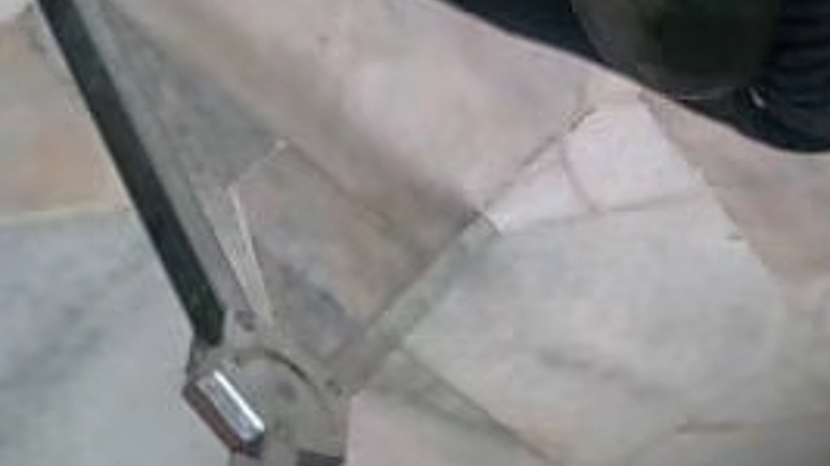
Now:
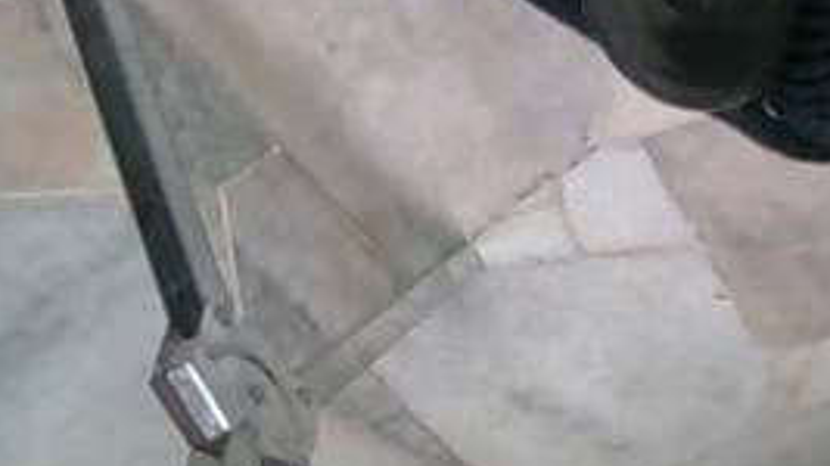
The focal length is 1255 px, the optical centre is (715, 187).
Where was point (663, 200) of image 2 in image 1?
[667, 149]
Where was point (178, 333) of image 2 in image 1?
[204, 342]
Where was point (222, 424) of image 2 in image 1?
[256, 425]
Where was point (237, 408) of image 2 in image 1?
[269, 408]
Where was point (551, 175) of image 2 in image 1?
[554, 138]
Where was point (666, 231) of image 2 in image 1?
[674, 180]
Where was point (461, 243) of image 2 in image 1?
[474, 214]
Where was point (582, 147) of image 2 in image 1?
[581, 107]
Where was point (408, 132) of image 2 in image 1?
[408, 111]
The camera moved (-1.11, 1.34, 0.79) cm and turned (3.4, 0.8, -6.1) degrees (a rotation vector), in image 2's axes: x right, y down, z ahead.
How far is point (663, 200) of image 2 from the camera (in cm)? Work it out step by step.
In image 1: (667, 149)
Lens distortion: small
With the camera's turn undone = (667, 149) rotated by (-3.4, -0.8, 6.1) degrees = (650, 218)
Shift in y = 218 - 200 = 18 px
Pixels from centre = 218 - 187 = 31 px
Depth = (focal length * move down - pixels from centre * move ahead) / shift = (1255 * 1.34 - 31 * 0.79) / 18 = (1681.7 - 24.49) / 18 = 1657.21 / 18 = 92.1 cm
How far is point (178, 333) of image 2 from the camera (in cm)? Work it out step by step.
In image 1: (204, 342)
Lens distortion: small
With the camera's turn undone = (204, 342) rotated by (-3.4, -0.8, 6.1) degrees = (162, 362)
Shift in y = 362 - 333 = 29 px
Pixels from centre = 362 - 187 = 175 px
Depth = (focal length * move down - pixels from centre * move ahead) / shift = (1255 * 1.34 - 175 * 0.79) / 29 = (1681.7 - 138.25) / 29 = 1543.45 / 29 = 53.2 cm
